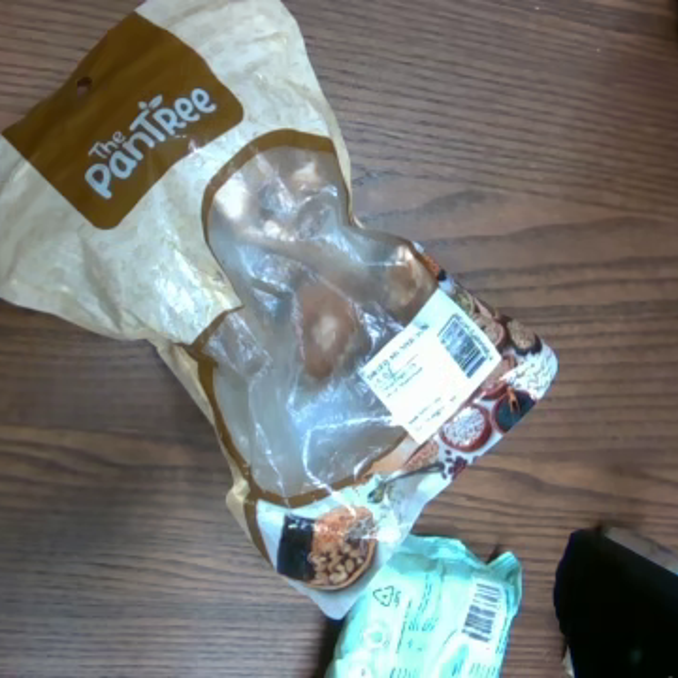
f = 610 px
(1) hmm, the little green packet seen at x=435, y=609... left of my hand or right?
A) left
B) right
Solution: B)
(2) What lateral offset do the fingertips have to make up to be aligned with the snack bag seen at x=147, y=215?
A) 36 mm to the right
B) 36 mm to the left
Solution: B)
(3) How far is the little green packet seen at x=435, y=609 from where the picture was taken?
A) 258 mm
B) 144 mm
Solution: A)
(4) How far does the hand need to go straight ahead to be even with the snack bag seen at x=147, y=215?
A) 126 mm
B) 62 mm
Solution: A)
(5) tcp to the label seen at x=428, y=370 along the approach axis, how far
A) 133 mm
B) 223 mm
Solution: A)
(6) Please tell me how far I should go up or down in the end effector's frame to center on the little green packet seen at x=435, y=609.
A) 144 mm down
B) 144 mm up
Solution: A)
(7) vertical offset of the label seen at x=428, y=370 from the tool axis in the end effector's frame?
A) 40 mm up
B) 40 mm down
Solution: B)
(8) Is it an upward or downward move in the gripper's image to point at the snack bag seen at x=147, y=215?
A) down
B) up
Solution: B)
